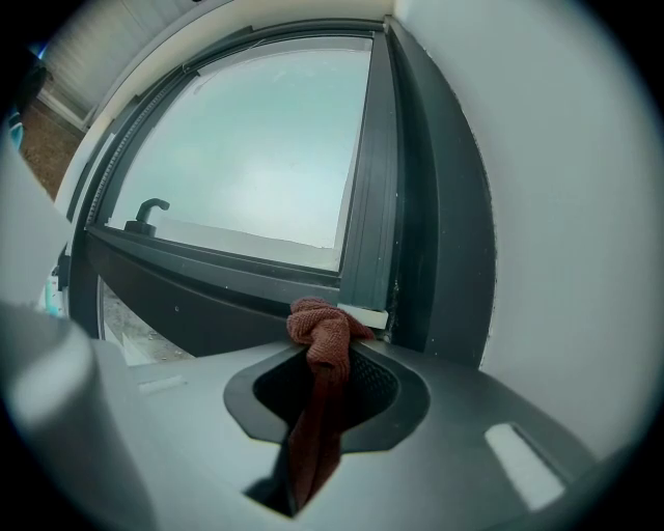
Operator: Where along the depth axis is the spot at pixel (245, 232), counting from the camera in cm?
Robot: 19.6 centimetres
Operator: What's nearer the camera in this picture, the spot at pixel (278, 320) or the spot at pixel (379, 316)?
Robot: the spot at pixel (379, 316)
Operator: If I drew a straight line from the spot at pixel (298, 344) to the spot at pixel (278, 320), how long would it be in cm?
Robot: 3.8 centimetres
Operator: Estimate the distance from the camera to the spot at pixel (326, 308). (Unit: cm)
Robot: 9.9 centimetres
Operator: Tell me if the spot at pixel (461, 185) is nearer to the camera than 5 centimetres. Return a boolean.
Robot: false
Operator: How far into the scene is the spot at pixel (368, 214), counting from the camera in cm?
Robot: 10.2 centimetres
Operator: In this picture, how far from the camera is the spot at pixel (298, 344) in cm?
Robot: 8.6 centimetres
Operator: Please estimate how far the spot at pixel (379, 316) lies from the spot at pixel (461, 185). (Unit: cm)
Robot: 9.9 centimetres
